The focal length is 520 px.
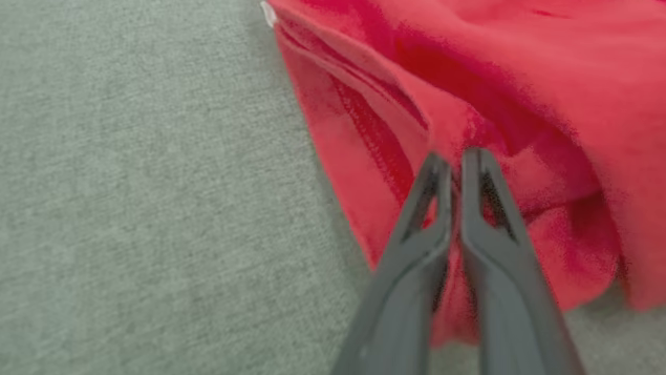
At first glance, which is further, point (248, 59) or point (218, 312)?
point (248, 59)

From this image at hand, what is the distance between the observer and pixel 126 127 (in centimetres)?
15.3

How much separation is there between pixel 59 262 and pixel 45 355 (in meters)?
0.021

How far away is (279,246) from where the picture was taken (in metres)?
0.125

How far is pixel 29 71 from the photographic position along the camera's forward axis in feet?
0.567

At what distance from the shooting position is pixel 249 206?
0.133 m

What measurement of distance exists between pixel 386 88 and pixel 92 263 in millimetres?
75

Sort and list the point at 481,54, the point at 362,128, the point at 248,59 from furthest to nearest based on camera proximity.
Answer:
the point at 248,59
the point at 362,128
the point at 481,54

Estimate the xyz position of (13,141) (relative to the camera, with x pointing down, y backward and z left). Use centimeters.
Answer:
(-1.3, -15.3, 8.3)

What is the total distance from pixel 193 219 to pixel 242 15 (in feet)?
0.281

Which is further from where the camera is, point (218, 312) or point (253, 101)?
point (253, 101)

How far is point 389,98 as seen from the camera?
0.123 m

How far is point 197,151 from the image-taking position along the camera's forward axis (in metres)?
0.145

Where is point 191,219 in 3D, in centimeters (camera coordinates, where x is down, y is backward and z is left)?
(0.7, -13.2, 3.2)

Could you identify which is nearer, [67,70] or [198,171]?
[198,171]

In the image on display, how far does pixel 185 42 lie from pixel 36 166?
57 millimetres

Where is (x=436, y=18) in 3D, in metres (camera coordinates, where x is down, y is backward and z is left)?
(-0.043, -0.126, -0.026)

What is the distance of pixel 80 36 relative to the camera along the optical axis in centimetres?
18.3

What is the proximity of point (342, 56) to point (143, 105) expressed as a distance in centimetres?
5.9

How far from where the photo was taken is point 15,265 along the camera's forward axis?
0.129m

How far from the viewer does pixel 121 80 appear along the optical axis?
0.546 ft

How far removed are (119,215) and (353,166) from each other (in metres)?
0.055

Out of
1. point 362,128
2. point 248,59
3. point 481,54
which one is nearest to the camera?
point 481,54
